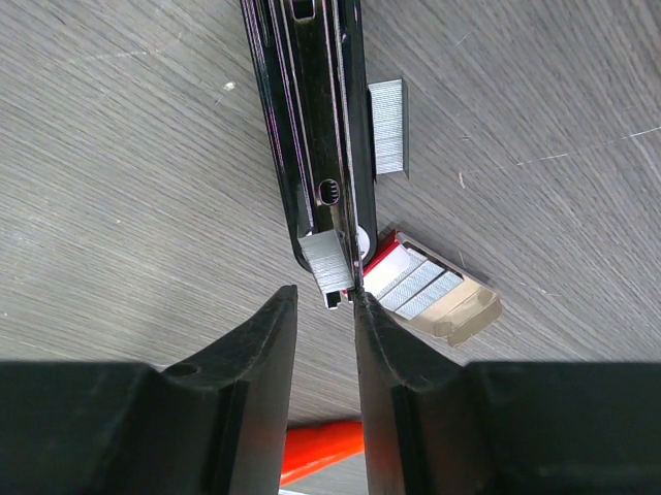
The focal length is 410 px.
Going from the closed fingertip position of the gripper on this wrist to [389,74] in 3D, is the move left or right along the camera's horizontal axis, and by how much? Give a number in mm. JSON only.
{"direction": "right", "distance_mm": 22}

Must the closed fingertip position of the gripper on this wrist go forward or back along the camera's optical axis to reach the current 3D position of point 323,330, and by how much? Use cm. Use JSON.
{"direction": "forward", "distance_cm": 7.4}

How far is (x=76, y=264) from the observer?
173 mm

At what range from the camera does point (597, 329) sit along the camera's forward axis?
25.5 cm

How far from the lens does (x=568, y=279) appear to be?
0.218m

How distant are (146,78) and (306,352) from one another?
0.539 feet

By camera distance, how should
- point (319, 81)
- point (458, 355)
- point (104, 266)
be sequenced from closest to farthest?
1. point (319, 81)
2. point (104, 266)
3. point (458, 355)

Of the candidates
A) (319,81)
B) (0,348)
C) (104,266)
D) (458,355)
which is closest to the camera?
(319,81)

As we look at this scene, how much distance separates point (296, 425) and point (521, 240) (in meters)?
0.202

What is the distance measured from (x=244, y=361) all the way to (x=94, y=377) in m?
0.049

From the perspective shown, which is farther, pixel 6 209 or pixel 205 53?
pixel 6 209

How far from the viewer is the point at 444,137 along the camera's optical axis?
0.152 m

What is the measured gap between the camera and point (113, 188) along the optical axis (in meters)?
0.150

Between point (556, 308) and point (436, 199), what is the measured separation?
4.81 inches

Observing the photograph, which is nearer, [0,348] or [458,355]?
[0,348]

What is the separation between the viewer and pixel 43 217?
0.155m

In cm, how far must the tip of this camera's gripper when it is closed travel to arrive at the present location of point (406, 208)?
5.4

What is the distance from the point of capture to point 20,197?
0.488 ft

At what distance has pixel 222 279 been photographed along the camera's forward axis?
189 mm

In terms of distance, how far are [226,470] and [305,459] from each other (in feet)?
0.815

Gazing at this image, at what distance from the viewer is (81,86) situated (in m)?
0.125

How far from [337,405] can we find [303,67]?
0.241 meters

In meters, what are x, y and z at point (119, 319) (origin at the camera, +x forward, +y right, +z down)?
(0.199, -0.106, 0.036)

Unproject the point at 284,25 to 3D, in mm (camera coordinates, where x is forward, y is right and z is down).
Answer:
(99, -12, -55)

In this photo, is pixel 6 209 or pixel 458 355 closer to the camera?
pixel 6 209

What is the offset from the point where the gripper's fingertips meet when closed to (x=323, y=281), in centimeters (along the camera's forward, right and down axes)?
(-1.0, 0.0, -0.6)

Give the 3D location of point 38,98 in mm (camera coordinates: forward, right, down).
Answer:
(126, -93, -47)
